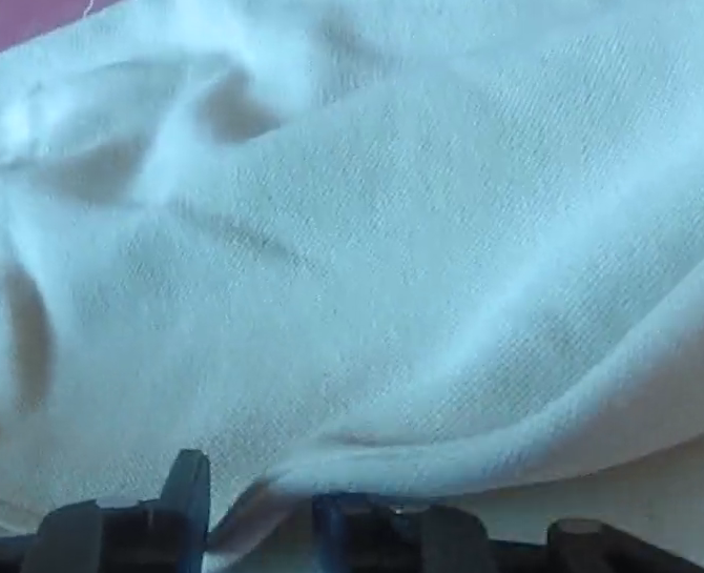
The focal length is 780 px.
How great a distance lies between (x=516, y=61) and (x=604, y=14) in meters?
0.033

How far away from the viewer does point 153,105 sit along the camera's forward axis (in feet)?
0.924

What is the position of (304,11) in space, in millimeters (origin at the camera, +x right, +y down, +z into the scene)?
(-16, -101, 275)

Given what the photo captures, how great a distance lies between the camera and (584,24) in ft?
0.706

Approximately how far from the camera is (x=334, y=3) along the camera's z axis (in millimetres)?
271

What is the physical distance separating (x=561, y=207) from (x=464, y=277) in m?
0.031

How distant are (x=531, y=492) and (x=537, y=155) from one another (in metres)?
0.094

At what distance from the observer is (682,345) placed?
0.446ft

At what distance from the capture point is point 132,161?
0.877ft

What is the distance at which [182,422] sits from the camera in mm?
206

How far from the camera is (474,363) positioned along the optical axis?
0.567 feet

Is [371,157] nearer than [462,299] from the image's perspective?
No

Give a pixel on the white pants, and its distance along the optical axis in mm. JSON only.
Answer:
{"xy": [385, 205], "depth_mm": 220}

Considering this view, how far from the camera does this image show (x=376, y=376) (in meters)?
0.194

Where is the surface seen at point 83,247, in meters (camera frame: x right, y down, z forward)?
(-0.089, -0.013, 0.250)

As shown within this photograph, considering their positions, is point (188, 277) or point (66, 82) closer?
point (188, 277)

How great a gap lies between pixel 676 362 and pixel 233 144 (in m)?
0.167

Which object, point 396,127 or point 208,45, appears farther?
point 208,45
